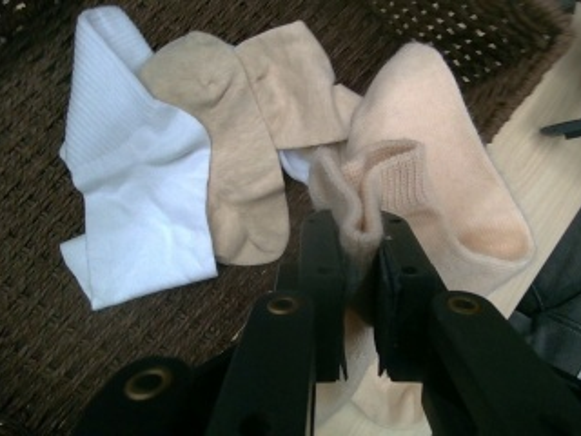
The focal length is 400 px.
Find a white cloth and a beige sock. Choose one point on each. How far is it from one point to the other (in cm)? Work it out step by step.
White cloth: at (137, 146), depth ≈ 25.0 cm
Beige sock: at (193, 75), depth ≈ 24.6 cm
Gap in the image plane ≈ 5.7 cm
Depth gap = 25.0 - 24.6 = 0.4 cm
Distance = √(gap in the image plane² + depth gap²) = √(5.7² + 0.4²) = 5.7 cm
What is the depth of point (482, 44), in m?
0.254
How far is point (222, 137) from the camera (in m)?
0.263
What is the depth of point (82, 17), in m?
0.237
